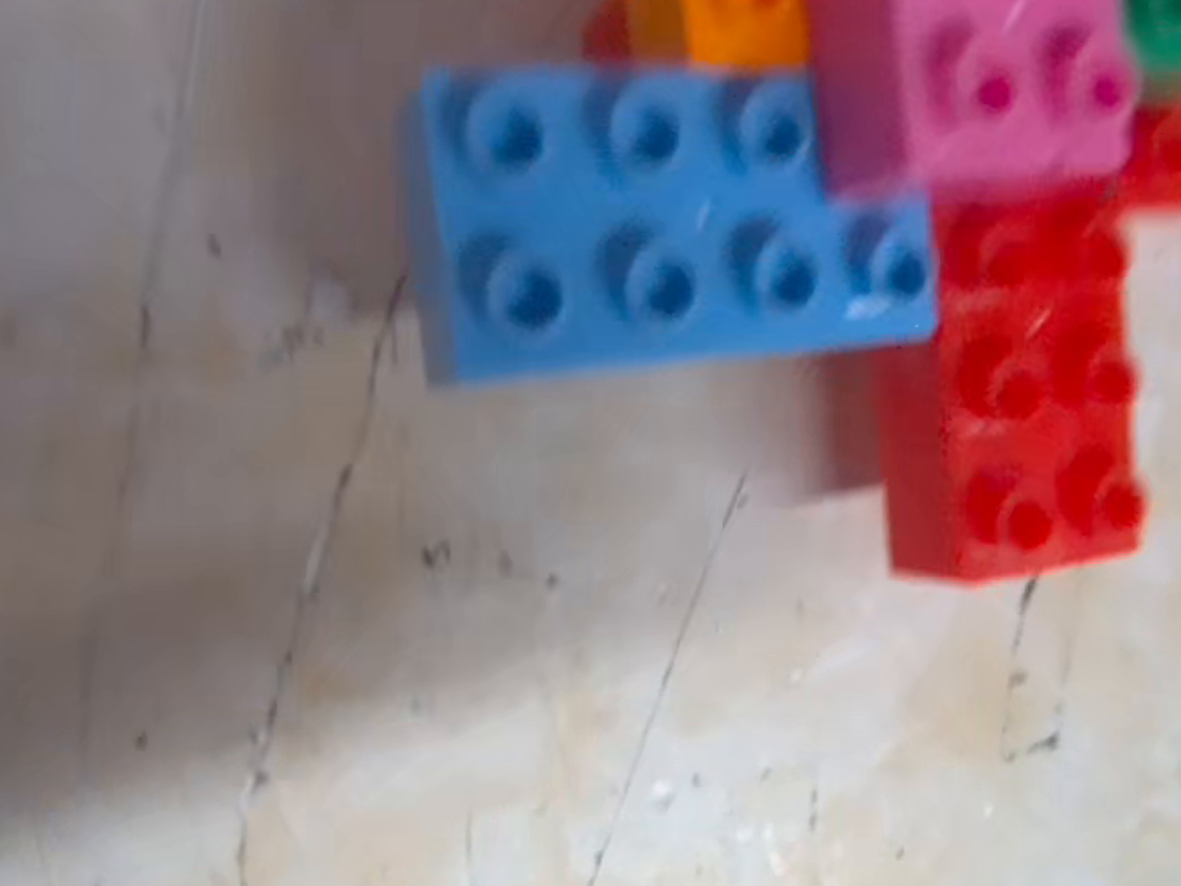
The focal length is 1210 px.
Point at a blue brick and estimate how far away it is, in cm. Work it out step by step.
Position in the image: (630, 230)
Edge pixels: (409, 232), (829, 195)
Apparent size = √((829 − 409)² + (232 − 195)²) = 422 px
Actual size ≈ 5.0 cm
Distance = focal length × actual size / apparent size = 1210 × 5.0 / 422 = 14.3 cm
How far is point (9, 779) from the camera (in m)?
0.150
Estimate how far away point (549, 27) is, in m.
0.172
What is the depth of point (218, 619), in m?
0.159
